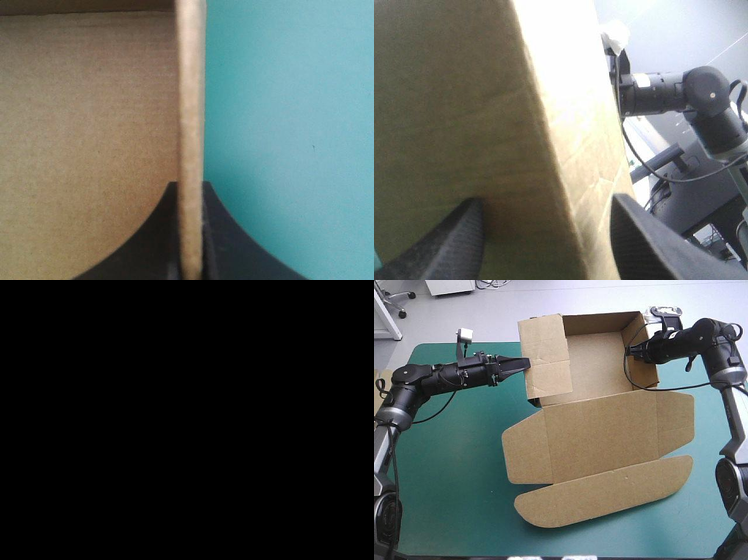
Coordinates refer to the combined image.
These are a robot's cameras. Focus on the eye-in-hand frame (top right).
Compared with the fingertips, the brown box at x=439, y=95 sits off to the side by 0.037 m left.
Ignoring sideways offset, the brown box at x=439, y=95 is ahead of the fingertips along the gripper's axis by 0.005 m.
